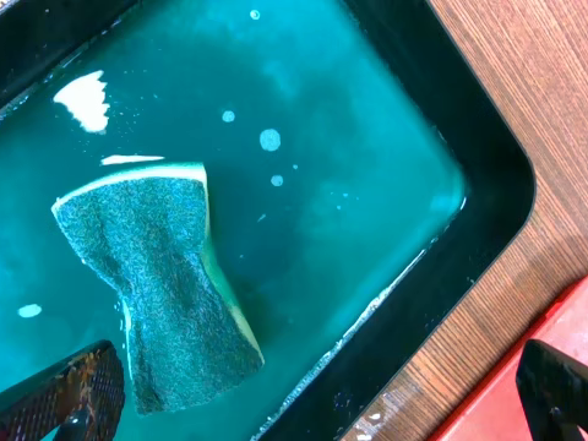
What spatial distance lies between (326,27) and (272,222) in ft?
0.307

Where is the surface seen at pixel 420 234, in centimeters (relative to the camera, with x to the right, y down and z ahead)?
(6.7, 0.7, 20.7)

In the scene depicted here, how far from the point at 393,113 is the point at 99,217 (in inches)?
5.48

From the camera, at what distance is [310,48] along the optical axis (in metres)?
0.182

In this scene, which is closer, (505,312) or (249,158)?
(249,158)

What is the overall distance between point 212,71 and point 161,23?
27mm

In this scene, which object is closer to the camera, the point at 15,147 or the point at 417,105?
the point at 15,147

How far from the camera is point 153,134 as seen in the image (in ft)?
0.555

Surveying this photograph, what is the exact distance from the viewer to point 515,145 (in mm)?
171

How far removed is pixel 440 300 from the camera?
176 mm

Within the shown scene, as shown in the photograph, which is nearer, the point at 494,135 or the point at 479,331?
the point at 494,135

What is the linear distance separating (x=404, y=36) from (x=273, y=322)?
0.145m

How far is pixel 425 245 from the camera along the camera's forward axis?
8.19 inches

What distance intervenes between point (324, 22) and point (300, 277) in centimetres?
12.0

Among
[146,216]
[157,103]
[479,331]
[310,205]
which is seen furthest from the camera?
[479,331]

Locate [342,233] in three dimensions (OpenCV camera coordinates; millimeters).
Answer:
(24, 6, 196)

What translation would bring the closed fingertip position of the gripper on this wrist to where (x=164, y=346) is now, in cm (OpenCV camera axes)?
(-5.4, 1.4, 5.9)

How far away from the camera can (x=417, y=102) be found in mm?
197

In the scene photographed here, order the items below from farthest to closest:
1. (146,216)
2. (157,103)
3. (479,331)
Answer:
(479,331), (157,103), (146,216)

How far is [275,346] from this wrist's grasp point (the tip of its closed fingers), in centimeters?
10.2

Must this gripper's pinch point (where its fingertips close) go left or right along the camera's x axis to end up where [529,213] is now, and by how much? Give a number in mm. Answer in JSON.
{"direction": "right", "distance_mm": 102}

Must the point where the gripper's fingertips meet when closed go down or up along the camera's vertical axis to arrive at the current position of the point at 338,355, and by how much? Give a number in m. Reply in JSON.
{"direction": "down", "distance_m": 0.034}

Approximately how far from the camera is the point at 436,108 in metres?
0.191

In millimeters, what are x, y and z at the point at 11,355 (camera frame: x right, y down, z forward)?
(-112, 54, 164)

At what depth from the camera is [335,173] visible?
0.628ft

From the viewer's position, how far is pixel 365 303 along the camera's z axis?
8.00 inches
